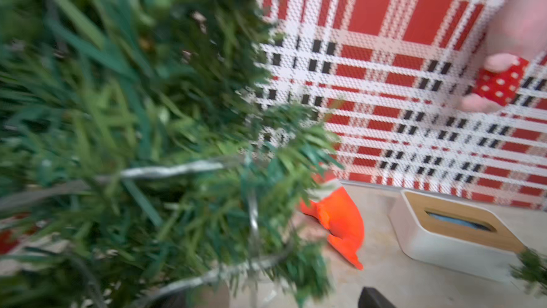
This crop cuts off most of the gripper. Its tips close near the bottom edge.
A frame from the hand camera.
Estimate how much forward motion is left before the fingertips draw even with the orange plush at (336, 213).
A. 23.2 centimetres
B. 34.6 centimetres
A
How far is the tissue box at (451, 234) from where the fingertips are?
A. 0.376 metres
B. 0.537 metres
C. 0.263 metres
A
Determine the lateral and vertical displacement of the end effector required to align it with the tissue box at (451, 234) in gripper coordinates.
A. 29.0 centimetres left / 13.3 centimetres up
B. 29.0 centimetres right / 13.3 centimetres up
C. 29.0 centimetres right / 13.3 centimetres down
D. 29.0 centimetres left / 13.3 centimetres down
C
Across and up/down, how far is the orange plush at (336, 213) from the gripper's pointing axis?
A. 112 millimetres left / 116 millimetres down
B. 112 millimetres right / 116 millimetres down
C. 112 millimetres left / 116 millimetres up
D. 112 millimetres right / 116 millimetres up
B
